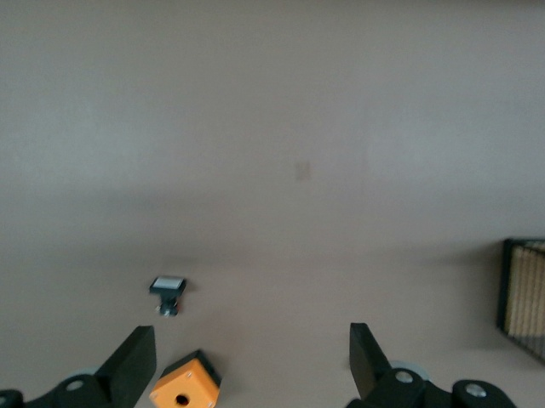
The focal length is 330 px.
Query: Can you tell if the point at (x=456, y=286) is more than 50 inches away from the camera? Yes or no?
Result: no
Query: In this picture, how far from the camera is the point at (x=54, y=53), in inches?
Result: 19.6 inches
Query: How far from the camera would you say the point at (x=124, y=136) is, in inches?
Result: 20.2 inches
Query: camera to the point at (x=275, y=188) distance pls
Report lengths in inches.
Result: 20.5 inches
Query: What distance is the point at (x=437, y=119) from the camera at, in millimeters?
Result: 504 millimeters
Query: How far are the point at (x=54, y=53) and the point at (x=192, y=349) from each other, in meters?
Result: 0.519 meters
